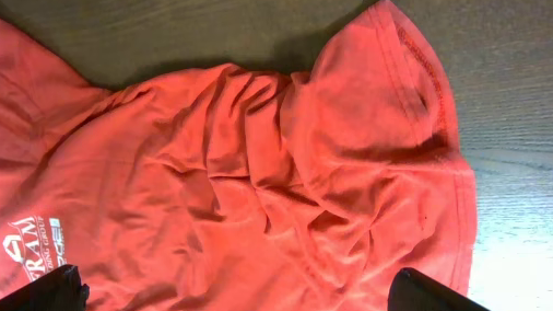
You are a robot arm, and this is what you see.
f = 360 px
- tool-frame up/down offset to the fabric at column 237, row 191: down by 0.09 meters
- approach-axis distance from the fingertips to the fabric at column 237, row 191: 0.21 meters
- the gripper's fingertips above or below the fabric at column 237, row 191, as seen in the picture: below
